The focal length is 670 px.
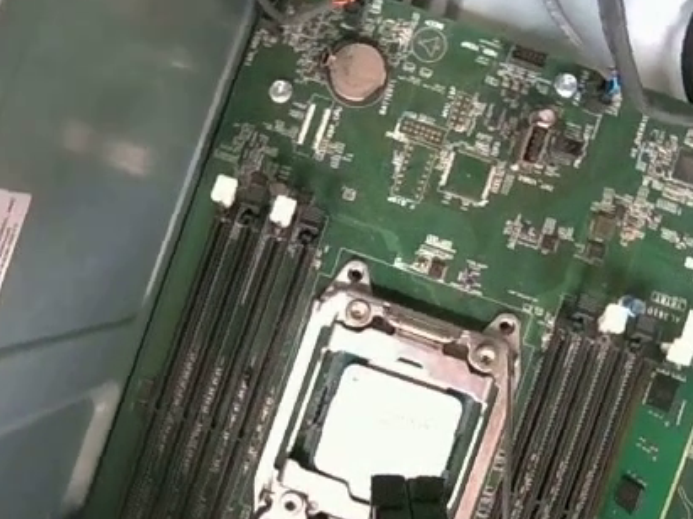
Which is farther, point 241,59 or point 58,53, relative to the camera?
point 241,59

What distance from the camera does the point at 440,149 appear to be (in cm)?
23.4

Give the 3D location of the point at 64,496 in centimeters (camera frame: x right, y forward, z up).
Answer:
(-9.6, 23.1, -8.1)

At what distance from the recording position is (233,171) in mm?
237

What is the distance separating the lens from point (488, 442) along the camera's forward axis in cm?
23.1

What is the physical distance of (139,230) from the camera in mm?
203

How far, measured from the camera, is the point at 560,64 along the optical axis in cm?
23.3

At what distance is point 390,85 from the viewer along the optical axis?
9.26 inches

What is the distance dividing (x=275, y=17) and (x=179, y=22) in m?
0.047

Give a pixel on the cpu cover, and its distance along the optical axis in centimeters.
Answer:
[422,326], 22.8 centimeters

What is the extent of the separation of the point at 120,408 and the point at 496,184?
0.153 metres

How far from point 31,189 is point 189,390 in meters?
0.114

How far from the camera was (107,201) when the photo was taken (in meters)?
0.174

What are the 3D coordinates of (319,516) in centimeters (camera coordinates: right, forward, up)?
(-0.9, 23.4, -8.9)

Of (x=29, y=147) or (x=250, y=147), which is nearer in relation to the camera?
(x=29, y=147)

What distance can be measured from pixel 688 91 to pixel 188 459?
0.727 feet

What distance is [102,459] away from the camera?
239mm
